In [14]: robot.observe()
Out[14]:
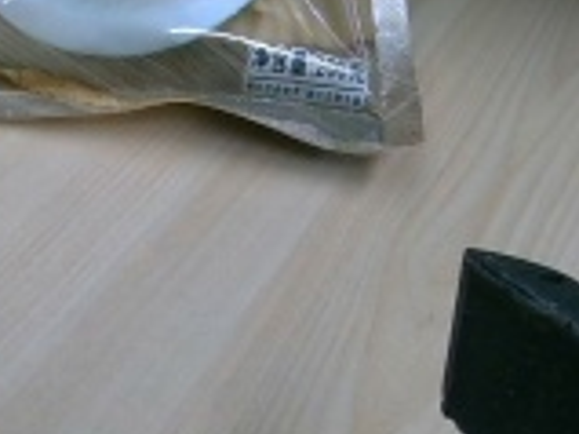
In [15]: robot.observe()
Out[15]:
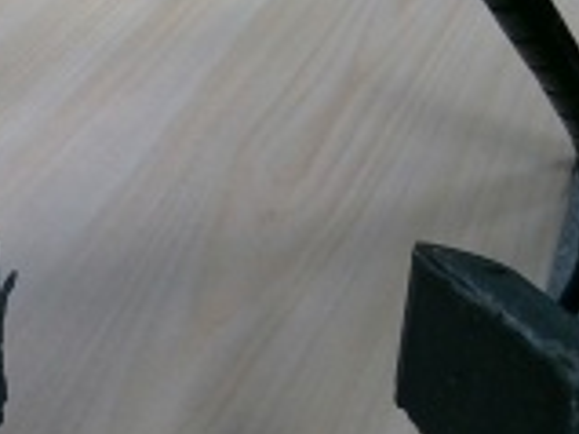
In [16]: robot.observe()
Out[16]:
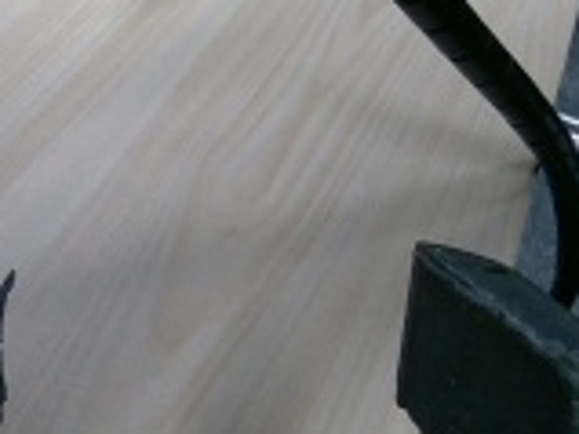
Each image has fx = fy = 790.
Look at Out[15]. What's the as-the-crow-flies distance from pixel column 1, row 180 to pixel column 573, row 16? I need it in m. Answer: The direct distance between pixel column 1, row 180 and pixel column 573, row 16 works out to 0.211 meters.
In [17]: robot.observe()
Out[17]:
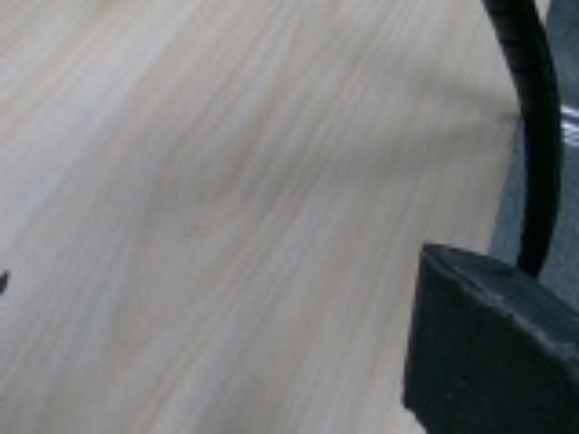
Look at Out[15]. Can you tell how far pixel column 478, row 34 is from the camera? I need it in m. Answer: Pixel column 478, row 34 sits 0.281 meters from the camera.
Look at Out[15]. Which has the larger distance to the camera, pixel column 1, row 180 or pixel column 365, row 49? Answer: Of pixel column 1, row 180 and pixel column 365, row 49, the camera is farther from pixel column 365, row 49.
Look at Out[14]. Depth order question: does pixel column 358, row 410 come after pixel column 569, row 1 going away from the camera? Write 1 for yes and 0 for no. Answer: 0
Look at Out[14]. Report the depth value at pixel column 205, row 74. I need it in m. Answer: The camera's distance to pixel column 205, row 74 comes out to 0.213 meters.
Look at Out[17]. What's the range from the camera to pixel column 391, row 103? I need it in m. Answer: The range from the camera to pixel column 391, row 103 is 0.246 meters.
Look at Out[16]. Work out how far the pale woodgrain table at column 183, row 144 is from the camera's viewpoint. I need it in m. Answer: Measured from the camera, the pale woodgrain table at column 183, row 144 is 0.221 meters away.
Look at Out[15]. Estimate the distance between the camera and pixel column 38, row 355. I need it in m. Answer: The range from the camera to pixel column 38, row 355 is 0.161 meters.
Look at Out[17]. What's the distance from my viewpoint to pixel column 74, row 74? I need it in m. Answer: The camera is separated from pixel column 74, row 74 by 0.223 meters.
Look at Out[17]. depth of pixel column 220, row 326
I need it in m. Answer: In camera coordinates, pixel column 220, row 326 has a depth of 0.177 meters.
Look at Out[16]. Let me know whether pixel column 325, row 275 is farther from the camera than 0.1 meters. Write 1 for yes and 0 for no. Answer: 1
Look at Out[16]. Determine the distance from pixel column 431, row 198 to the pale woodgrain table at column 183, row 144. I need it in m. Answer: A straight line from pixel column 431, row 198 to the pale woodgrain table at column 183, row 144 would be 0.070 meters long.
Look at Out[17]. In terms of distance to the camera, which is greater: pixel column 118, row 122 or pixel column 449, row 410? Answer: Out of pixel column 118, row 122 and pixel column 449, row 410, the one further from the camera is pixel column 118, row 122.
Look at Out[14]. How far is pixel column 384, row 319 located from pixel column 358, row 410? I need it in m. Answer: Straight-line distance, pixel column 384, row 319 to pixel column 358, row 410: 0.027 meters.
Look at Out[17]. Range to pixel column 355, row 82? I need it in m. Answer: Measured from the camera, pixel column 355, row 82 is 0.249 meters away.
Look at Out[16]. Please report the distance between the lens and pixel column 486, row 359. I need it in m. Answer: Pixel column 486, row 359 appears at a camera distance of 0.089 meters.
